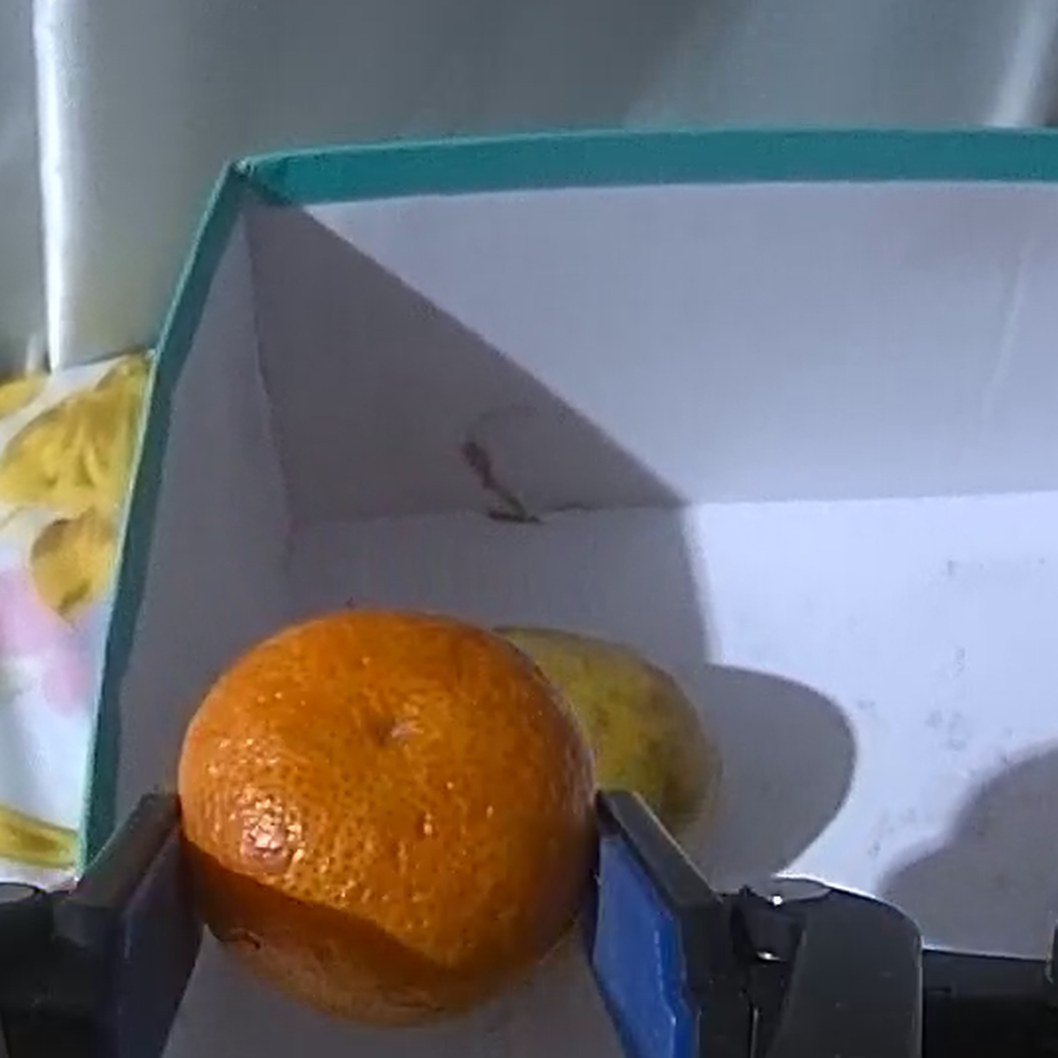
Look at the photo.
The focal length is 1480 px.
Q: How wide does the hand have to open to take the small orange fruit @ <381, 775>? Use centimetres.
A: My estimate is 3.6 cm.
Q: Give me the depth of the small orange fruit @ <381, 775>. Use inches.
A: 4.9 in, roughly.
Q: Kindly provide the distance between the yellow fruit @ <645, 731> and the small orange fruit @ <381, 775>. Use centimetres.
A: My estimate is 13.6 cm.
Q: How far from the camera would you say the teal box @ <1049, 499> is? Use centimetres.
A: Around 34.4 cm.
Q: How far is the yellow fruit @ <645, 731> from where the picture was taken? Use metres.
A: It's roughly 0.250 m from the lens.
